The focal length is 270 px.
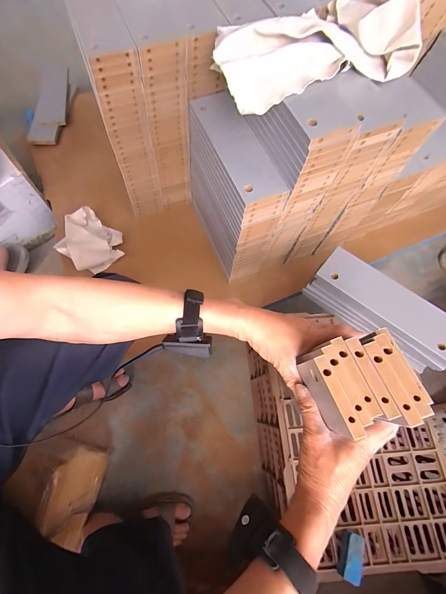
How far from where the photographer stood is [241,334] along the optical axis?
34.9 cm

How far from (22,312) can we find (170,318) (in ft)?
0.514

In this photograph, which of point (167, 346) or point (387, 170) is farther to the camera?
point (387, 170)

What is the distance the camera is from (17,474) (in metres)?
0.409

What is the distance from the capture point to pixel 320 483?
0.282m

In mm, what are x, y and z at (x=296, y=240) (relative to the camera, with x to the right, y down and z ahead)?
(165, -127, 649)

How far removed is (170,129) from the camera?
22.58 inches

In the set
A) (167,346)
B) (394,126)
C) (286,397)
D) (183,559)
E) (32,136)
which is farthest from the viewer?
(32,136)

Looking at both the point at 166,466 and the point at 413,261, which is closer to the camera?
the point at 166,466

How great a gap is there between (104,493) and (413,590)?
2.411ft

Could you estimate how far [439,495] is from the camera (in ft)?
1.576

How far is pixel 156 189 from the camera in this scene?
70.5cm

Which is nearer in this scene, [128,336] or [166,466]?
[128,336]

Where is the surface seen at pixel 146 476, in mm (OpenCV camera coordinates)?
(-203, 472, 651)

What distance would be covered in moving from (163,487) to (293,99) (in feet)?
2.818

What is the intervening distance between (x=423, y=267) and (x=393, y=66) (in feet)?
2.131

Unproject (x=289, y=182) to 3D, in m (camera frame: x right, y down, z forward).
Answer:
(0.124, -0.218, 0.548)

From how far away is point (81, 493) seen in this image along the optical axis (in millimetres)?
525

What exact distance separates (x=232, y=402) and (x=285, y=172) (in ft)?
1.858

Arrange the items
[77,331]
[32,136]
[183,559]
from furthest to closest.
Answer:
[32,136]
[183,559]
[77,331]

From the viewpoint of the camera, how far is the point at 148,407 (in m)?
0.711

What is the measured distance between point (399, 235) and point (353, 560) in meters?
0.748

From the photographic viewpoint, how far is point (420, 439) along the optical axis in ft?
1.711
